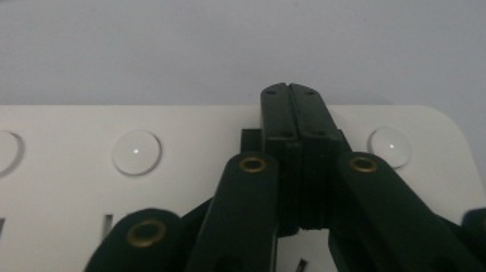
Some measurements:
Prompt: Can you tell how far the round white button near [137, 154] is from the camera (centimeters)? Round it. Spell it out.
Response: Ten centimetres.

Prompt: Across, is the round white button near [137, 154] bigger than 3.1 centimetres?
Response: No.

